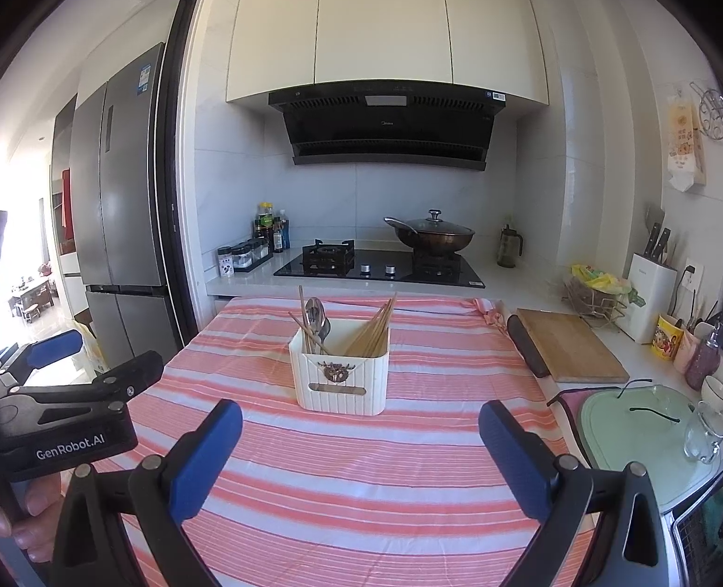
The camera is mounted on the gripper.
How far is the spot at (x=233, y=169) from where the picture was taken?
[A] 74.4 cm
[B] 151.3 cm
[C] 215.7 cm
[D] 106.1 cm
D

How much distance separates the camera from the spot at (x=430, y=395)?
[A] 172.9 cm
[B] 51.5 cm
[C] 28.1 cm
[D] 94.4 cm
B

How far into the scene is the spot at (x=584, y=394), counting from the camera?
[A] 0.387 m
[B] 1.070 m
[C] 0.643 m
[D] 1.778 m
A

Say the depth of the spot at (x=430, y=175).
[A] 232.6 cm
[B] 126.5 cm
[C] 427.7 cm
B

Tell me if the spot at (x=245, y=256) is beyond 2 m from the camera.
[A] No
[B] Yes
A

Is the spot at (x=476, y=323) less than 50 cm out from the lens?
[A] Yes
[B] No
B

